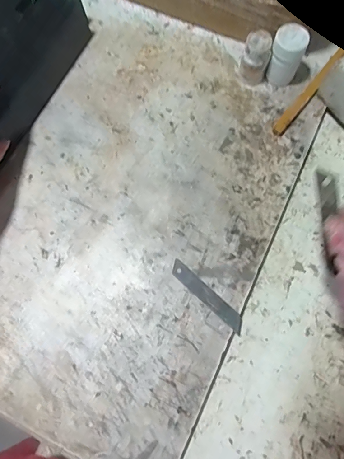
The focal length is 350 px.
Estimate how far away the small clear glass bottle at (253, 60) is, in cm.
43.3
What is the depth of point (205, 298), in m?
0.388
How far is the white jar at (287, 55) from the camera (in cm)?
42.7
